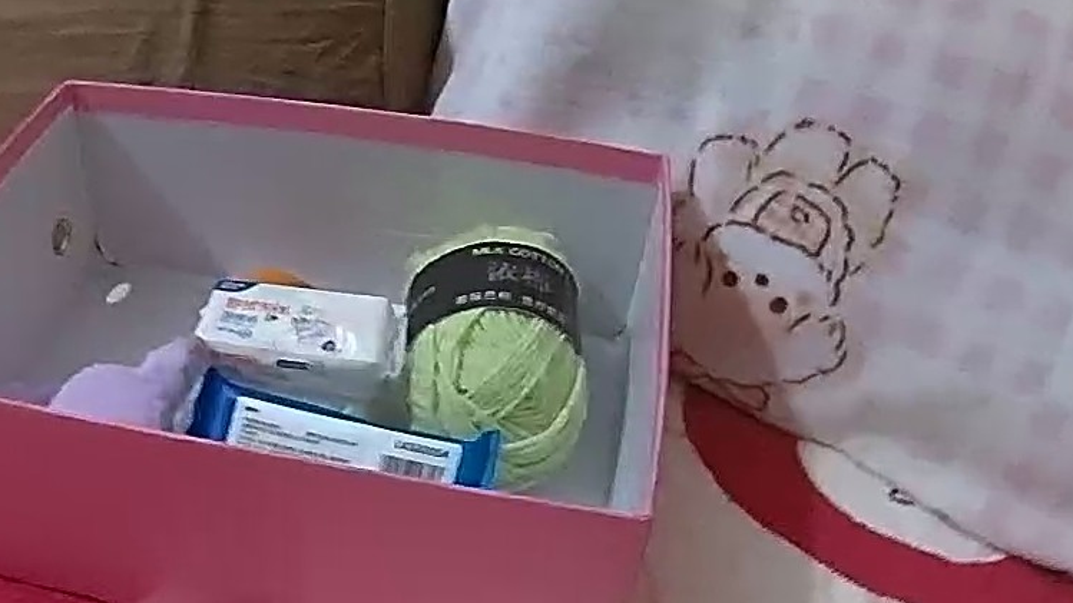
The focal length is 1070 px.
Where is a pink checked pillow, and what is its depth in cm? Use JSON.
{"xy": [970, 58], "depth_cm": 37.2}
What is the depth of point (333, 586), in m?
0.35
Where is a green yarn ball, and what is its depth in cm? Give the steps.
Pixel: (497, 373)
Edges: (403, 368), (583, 358)
Apparent span = √((583 - 403)² + (368 - 358)²) = 180 px
True span ≈ 7.1 cm
Depth = focal length · true span / apparent span = 1070 · 7.1 / 180 = 42.2 cm
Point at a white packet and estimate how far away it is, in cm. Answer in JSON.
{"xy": [297, 330], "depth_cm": 43.1}
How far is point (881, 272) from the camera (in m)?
0.42
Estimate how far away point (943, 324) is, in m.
0.41
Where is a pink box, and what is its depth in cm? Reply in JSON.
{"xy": [254, 530], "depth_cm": 34.3}
